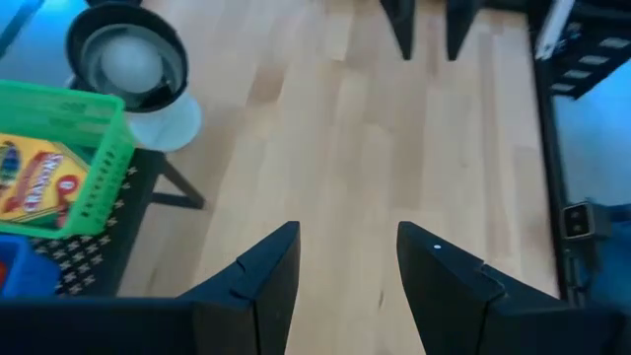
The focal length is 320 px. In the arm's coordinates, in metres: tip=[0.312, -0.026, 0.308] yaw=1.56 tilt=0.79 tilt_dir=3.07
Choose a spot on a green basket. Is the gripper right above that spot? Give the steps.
Green basket: at (66, 116)
Spot straight below the gripper: (312, 303)
Error right in the image ≈ -0.211 m
Error up in the image ≈ 0.128 m
Image right, in the arm's axes = (cos(yaw), sin(yaw)) = (cos(1.56), sin(1.56)) = (0.011, 1.000)
Image up, in the arm's axes = (-sin(yaw), cos(yaw)) = (-1.000, 0.011)
Move = error right · image right + error up · image up = -0.211 · (0.011, 1.000) + 0.128 · (-1.000, 0.011) = (-0.130, -0.210) m
New position = tip + move = (0.312, -0.026) + (-0.130, -0.210) = (0.182, -0.236) m
Distance to move = √((-0.130)² + (-0.210)²) = 0.247 m
Lined up (within 0.02 m)? 0.247 ≥ 0.02, so no
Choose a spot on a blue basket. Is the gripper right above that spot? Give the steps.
Blue basket: at (34, 271)
Spot straight below the gripper: (312, 303)
Error right in the image ≈ -0.208 m
Error up in the image ≈ 0.008 m
Image right, in the arm's axes = (cos(yaw), sin(yaw)) = (cos(1.56), sin(1.56)) = (0.011, 1.000)
Image up, in the arm's axes = (-sin(yaw), cos(yaw)) = (-1.000, 0.011)
Move = error right · image right + error up · image up = -0.208 · (0.011, 1.000) + 0.008 · (-1.000, 0.011) = (-0.010, -0.208) m
New position = tip + move = (0.312, -0.026) + (-0.010, -0.208) = (0.302, -0.234) m
Distance to move = √((-0.010)² + (-0.208)²) = 0.208 m
Lined up (within 0.02 m)? 0.208 ≥ 0.02, so no
